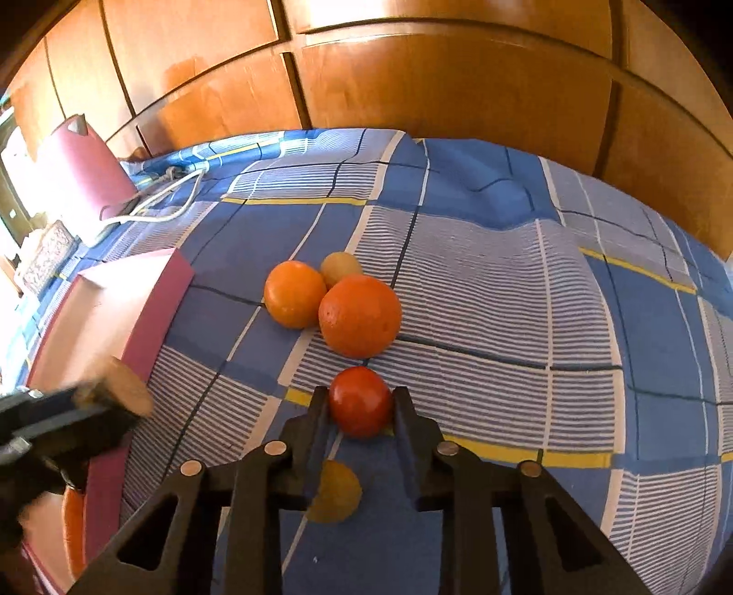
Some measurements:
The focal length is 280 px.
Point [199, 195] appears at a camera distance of 27.7 cm.
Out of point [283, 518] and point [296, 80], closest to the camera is point [283, 518].
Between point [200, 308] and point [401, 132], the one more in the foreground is point [200, 308].
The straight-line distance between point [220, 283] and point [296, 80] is 29.1 cm.
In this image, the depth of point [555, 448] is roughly 9.5 cm.
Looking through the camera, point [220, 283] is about 18.8 cm away.
